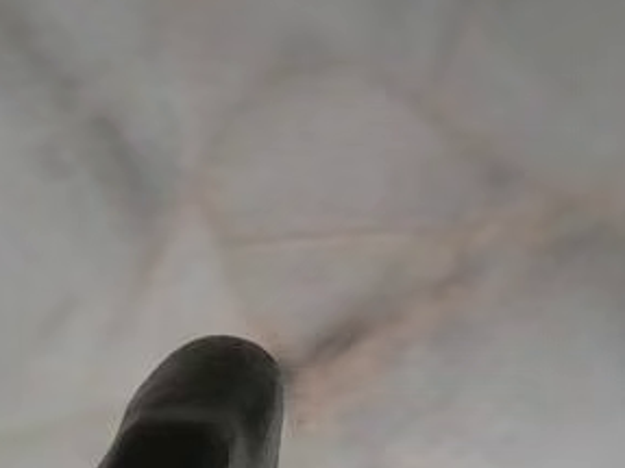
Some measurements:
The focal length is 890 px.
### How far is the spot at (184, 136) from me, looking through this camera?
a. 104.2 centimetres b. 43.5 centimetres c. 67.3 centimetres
c

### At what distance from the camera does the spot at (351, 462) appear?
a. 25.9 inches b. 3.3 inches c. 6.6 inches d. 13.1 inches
a

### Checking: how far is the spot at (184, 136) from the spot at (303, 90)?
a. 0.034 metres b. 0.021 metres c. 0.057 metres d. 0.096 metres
d

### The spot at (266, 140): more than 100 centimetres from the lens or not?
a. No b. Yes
a

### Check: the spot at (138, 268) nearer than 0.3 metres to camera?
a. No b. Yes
a

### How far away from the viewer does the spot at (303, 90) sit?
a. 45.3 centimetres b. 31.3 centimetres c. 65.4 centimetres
c

